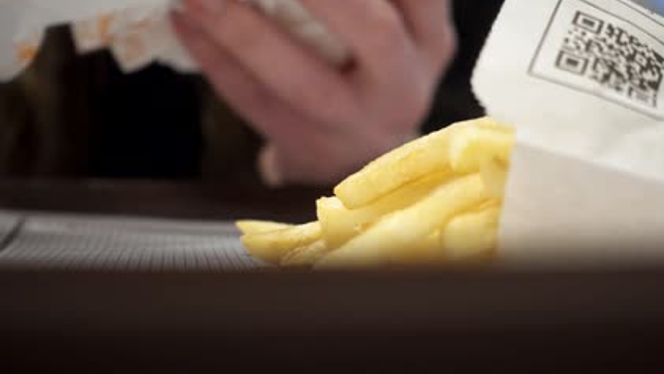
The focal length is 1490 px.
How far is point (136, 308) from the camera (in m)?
0.291
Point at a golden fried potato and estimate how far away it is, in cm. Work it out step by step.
Location: (404, 164)
Endpoints: (338, 198), (491, 120)
Size in pixels = √((491 − 338)² + (198 − 120)²) = 172 px
True size ≈ 5.3 cm
Depth = focal length × true size ÷ size in pixels = 1490 × 5.3 ÷ 172 = 45.9 cm
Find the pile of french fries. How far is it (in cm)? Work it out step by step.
Location: (402, 207)
Endpoints: (261, 258), (507, 169)
Size in pixels = √((507 − 261)² + (258 − 169)²) = 262 px
True size ≈ 7.7 cm
Depth = focal length × true size ÷ size in pixels = 1490 × 7.7 ÷ 262 = 43.8 cm
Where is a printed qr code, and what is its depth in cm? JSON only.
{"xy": [611, 60], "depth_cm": 45.4}
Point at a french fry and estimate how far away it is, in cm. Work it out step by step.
Location: (410, 229)
Endpoints: (317, 267), (484, 188)
Size in pixels = √((484 − 317)² + (267 − 188)²) = 185 px
True size ≈ 5.3 cm
Depth = focal length × true size ÷ size in pixels = 1490 × 5.3 ÷ 185 = 42.7 cm
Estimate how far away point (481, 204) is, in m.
0.437
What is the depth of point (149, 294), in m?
0.292
